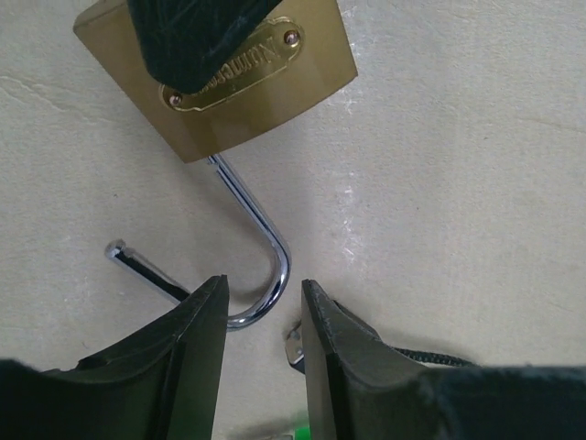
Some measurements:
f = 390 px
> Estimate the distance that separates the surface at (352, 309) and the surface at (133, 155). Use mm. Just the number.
120
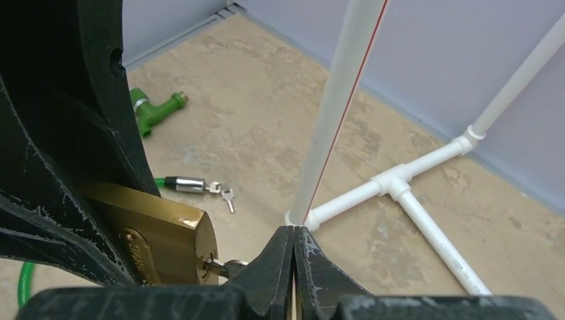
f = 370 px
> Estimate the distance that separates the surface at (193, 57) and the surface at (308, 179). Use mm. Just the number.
453
